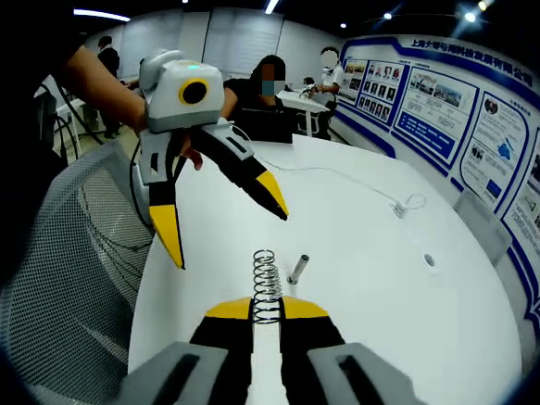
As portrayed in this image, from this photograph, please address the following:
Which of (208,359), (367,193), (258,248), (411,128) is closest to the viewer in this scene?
(208,359)

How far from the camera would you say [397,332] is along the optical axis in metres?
0.208

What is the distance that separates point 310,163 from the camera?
0.611 meters

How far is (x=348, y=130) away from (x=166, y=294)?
4.140m

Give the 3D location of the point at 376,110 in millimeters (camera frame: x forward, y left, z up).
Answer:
(2682, -1799, 1559)

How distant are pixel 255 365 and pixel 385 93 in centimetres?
351.5

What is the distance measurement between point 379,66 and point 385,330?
379.0 centimetres

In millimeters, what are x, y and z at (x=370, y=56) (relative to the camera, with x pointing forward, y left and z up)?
(2548, -1894, 2784)

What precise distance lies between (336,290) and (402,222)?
13.23 inches

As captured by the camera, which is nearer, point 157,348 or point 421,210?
point 157,348

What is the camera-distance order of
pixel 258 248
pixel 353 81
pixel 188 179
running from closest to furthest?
pixel 258 248 → pixel 188 179 → pixel 353 81

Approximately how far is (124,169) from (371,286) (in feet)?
1.493

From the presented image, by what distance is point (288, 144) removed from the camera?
2.357 feet

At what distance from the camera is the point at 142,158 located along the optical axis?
0.145 metres

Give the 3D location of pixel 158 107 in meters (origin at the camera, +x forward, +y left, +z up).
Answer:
(0.134, 0.096, 0.083)

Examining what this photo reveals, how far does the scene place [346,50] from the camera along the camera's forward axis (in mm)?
3258

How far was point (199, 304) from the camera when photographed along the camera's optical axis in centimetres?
21.4

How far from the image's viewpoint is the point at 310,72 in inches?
152.60

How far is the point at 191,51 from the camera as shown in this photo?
10.452ft

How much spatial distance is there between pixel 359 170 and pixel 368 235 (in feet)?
1.208

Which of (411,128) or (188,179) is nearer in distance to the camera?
(188,179)

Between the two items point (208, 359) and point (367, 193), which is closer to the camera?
point (208, 359)

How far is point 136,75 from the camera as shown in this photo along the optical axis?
10.357 feet
